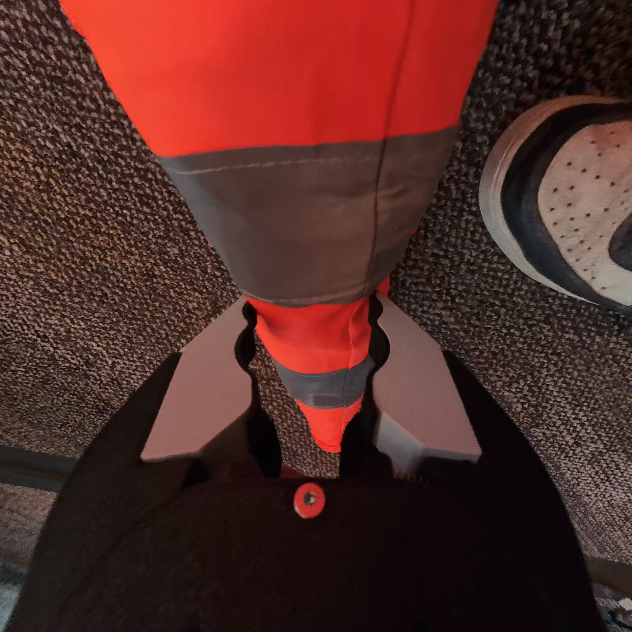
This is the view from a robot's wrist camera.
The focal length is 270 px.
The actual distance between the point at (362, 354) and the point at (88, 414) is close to 38.0 cm.
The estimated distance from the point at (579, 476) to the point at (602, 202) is 38.4 cm.
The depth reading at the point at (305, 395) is 16.4 cm.
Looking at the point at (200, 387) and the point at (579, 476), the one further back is the point at (579, 476).
